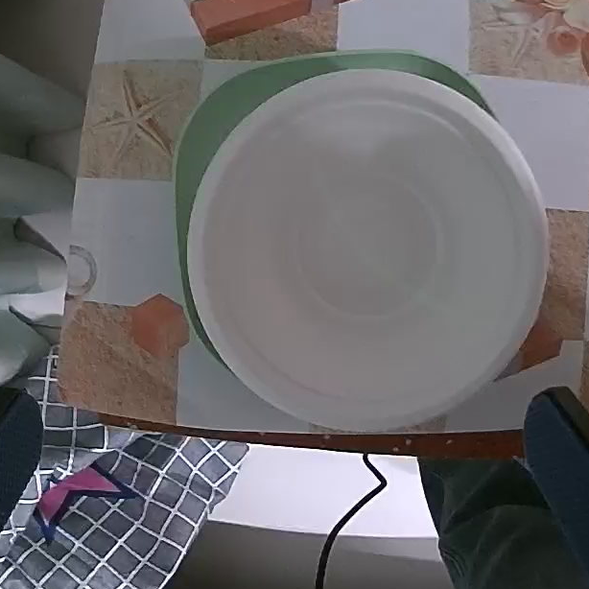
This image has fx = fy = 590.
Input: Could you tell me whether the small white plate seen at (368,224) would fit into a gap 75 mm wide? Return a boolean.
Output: false
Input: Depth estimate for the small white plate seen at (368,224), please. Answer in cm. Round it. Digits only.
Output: 24
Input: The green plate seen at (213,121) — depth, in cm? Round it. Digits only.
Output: 22
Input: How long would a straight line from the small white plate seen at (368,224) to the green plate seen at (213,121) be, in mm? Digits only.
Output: 77
